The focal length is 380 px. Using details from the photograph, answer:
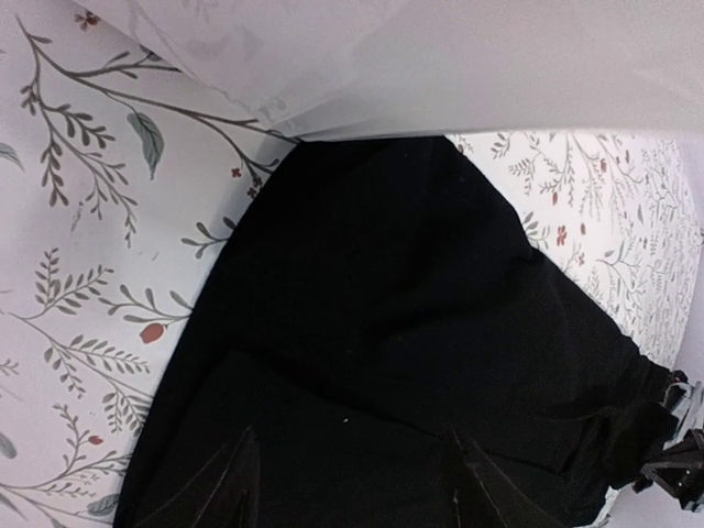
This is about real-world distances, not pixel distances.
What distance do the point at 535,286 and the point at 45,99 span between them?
277mm

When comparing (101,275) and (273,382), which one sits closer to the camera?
(101,275)

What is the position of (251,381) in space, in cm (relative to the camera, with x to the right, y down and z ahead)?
(-4.2, 5.3, 15.4)

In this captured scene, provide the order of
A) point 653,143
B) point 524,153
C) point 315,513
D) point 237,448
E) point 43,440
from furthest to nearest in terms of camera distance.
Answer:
1. point 653,143
2. point 524,153
3. point 315,513
4. point 43,440
5. point 237,448

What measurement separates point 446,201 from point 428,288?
4.6 cm

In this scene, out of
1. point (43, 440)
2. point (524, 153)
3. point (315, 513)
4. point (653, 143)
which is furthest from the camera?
point (653, 143)

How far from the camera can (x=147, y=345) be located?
0.137 metres

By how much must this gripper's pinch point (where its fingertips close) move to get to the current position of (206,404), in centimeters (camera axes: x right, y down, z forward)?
(-6.1, 1.0, 5.1)

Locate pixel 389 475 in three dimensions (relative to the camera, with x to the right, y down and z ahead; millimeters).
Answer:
(25, 130, 199)

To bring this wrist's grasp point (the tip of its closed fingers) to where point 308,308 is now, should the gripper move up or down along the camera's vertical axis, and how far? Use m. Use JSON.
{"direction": "up", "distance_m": 0.030}

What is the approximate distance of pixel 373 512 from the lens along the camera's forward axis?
0.198m

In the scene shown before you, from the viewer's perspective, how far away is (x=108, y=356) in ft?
0.425

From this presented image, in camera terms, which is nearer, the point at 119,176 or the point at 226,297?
the point at 119,176

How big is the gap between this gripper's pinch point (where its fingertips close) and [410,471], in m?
0.145

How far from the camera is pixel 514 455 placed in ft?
0.892

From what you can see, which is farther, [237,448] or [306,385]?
[306,385]

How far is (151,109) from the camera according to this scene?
0.126 meters

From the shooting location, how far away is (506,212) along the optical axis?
7.51 inches

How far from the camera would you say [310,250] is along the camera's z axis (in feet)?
0.526

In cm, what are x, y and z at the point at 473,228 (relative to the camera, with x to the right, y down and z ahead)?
(6.6, -1.6, 19.2)

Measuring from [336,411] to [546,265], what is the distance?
0.530 feet

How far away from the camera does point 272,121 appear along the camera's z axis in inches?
5.53

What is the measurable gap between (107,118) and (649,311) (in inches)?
24.36

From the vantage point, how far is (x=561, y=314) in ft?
0.820

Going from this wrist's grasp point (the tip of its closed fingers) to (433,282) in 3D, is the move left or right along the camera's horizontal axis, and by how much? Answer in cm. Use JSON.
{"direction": "right", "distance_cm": 4.5}

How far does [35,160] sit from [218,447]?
0.145 m

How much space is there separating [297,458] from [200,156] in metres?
0.146
